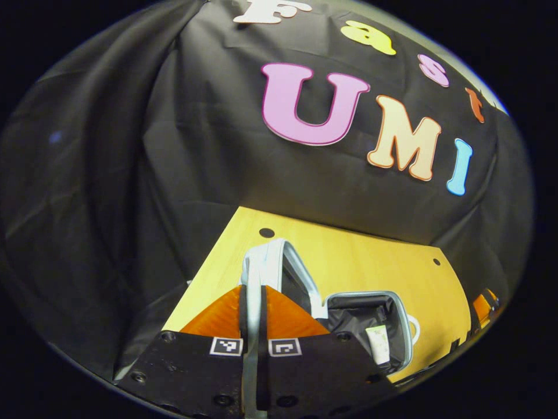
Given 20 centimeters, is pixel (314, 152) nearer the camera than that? No
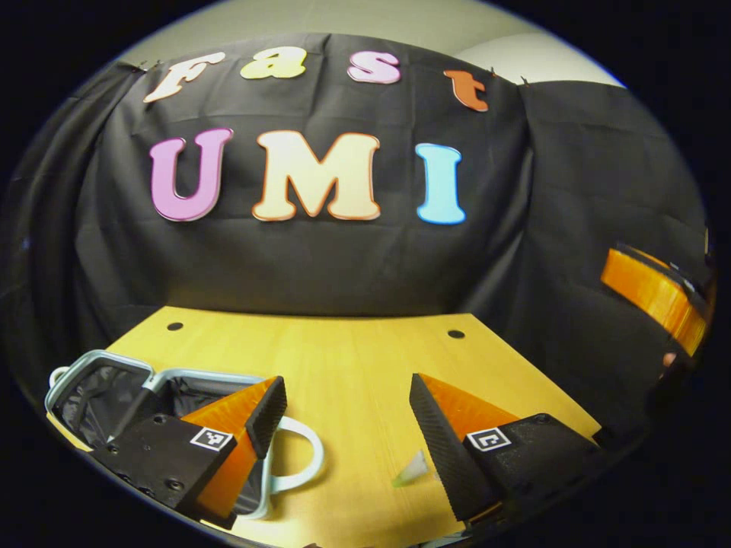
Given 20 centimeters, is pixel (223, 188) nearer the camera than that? No
